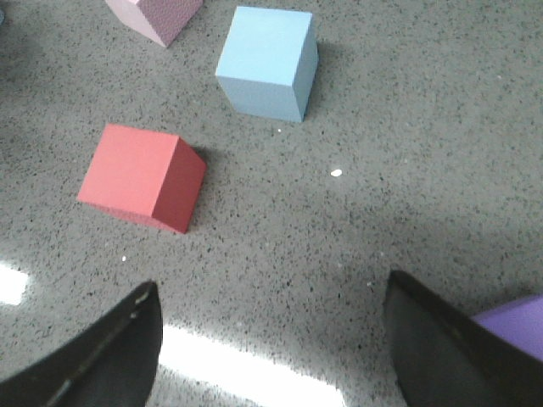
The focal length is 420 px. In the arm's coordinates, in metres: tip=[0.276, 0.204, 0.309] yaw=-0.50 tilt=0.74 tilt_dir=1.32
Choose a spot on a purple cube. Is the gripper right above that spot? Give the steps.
Purple cube: at (513, 326)
Where the gripper would land: (340, 333)
Offset right in the image ≈ 0.096 m
Offset up in the image ≈ 0.000 m
Image right, in the arm's axes = (cos(yaw), sin(yaw)) = (cos(-0.50), sin(-0.50)) = (0.878, -0.479)
Image up, in the arm's axes = (-sin(yaw), cos(yaw)) = (0.479, 0.878)
Move = offset right × image right + offset up × image up = 0.096 × (0.878, -0.479) + 0.000 × (0.479, 0.878) = (0.084, -0.046) m
New position = tip + move = (0.276, 0.204) + (0.084, -0.046) = (0.360, 0.158) m
Distance to move = √(0.084² + (-0.046)²) = 0.096 m
Lined up (within 0.02 m)? 0.096 ≥ 0.02, so no
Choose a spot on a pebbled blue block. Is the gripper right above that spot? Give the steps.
Pebbled blue block: at (269, 62)
Where the gripper would land: (340, 333)
Offset right in the image ≈ -0.029 m
Offset up in the image ≈ 0.181 m
Image right, in the arm's axes = (cos(yaw), sin(yaw)) = (cos(-0.50), sin(-0.50)) = (0.878, -0.479)
Image up, in the arm's axes = (-sin(yaw), cos(yaw)) = (0.479, 0.878)
Move = offset right × image right + offset up × image up = -0.029 × (0.878, -0.479) + 0.181 × (0.479, 0.878) = (0.061, 0.173) m
New position = tip + move = (0.276, 0.204) + (0.061, 0.173) = (0.337, 0.377) m
Distance to move = √(0.061² + 0.173²) = 0.183 m
Lined up (within 0.02 m)? 0.183 ≥ 0.02, so no
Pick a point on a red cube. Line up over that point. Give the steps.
Red cube: at (142, 177)
Where the gripper would land: (340, 333)
Offset right in the image ≈ -0.121 m
Offset up in the image ≈ 0.103 m
Image right, in the arm's axes = (cos(yaw), sin(yaw)) = (cos(-0.50), sin(-0.50)) = (0.878, -0.479)
Image up, in the arm's axes = (-sin(yaw), cos(yaw)) = (0.479, 0.878)
Move = offset right × image right + offset up × image up = -0.121 × (0.878, -0.479) + 0.103 × (0.479, 0.878) = (-0.057, 0.148) m
New position = tip + move = (0.276, 0.204) + (-0.057, 0.148) = (0.219, 0.352) m
Distance to move = √((-0.057)² + 0.148²) = 0.159 m
Lined up before the move (within 0.02 m)? 0.159 ≥ 0.02, so no
